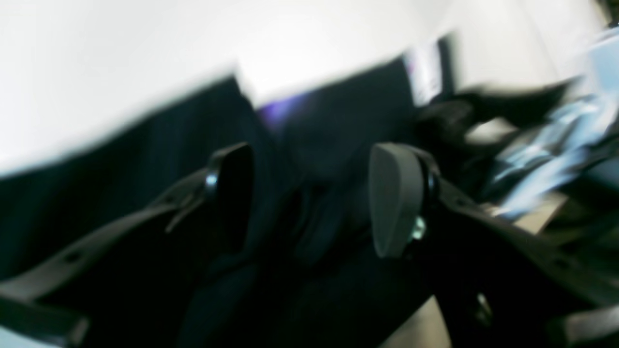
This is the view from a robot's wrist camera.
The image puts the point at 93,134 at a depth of 17.3 centimetres.
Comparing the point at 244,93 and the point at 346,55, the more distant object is the point at 346,55.
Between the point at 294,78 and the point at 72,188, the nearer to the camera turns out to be the point at 72,188.
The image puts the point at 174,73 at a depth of 20.0 centimetres.
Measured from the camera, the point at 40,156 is 15.9 centimetres away.
